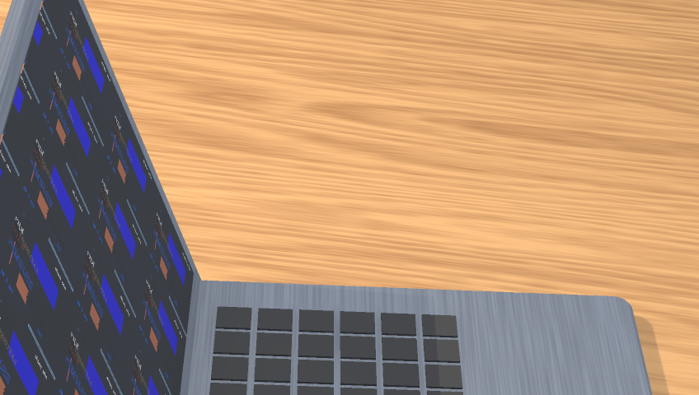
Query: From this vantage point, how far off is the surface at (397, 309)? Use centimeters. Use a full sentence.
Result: From the viewpoint of this photo, the surface at (397, 309) is 86.2 centimetres away.
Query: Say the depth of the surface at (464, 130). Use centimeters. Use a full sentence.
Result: From the lens, the surface at (464, 130) is about 103.1 centimetres away.
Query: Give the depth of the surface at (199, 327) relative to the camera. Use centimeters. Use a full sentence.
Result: In this image, the depth of the surface at (199, 327) is roughly 84.2 centimetres.
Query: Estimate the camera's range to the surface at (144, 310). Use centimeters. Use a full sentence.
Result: Along the camera's viewing axis, the surface at (144, 310) is 76.6 centimetres out.
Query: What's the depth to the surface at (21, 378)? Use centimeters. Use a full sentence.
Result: The surface at (21, 378) appears at a camera distance of 60.3 centimetres.
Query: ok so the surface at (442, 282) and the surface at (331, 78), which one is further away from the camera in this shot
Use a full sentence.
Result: As for the surface at (442, 282) and the surface at (331, 78), the farther away is the surface at (331, 78).
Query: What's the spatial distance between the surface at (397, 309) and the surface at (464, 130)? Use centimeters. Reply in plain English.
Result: Straight-line distance, the surface at (397, 309) to the surface at (464, 130): 19.5 centimetres.
